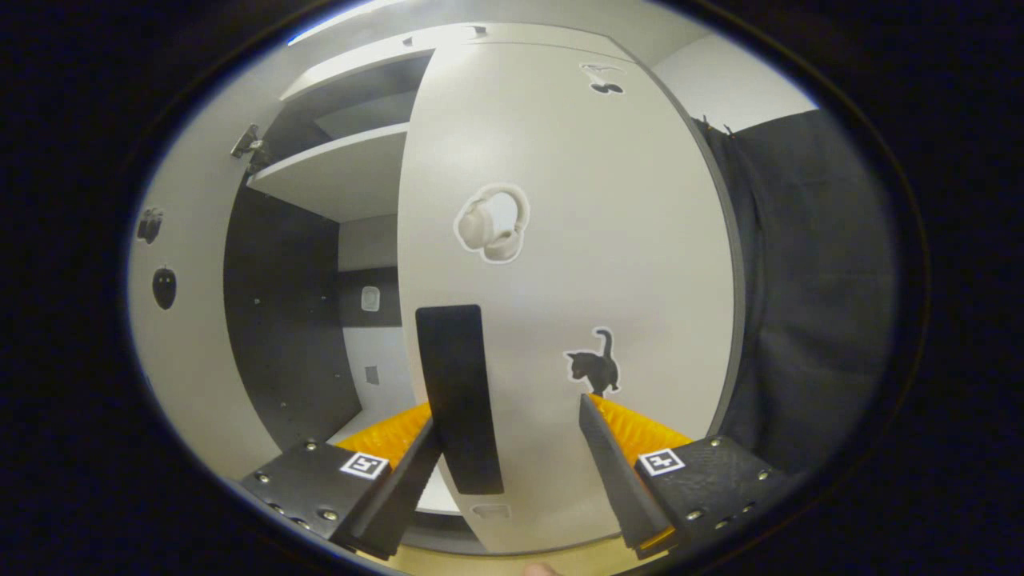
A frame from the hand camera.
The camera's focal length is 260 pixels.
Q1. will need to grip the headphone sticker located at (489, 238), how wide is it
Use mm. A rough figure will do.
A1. Approx. 37 mm.

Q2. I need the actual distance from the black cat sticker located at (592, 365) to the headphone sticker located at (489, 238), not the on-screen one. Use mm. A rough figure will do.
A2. Approx. 98 mm.

